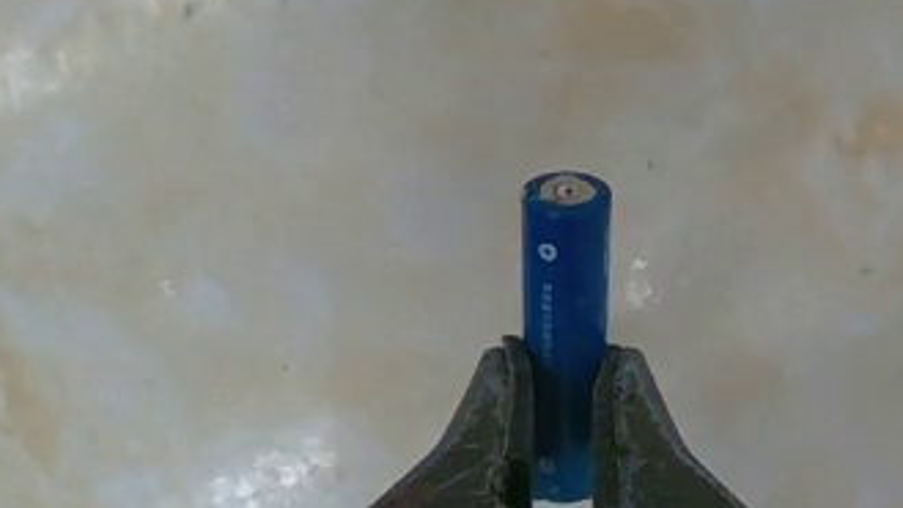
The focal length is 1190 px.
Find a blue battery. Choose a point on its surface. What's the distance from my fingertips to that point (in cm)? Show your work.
Where the fingertips would meet: pixel (572, 375), depth ≈ 14.9 cm
Blue battery: pixel (566, 201), depth ≈ 13.5 cm
Forward = object depth - fingertip depth = 13.5 - 14.9 = -1.4 cm
Right of the fingertips ≈ 0.0 cm
Down from the fingertips ≈ -2.2 cm
Straight-line distance = √(forward² + right² + down²) = √((-1.4)² + 0.0² + (-2.2)²) = 2.6 cm
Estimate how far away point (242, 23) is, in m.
0.179
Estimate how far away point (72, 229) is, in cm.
18.2
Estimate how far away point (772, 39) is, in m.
0.191
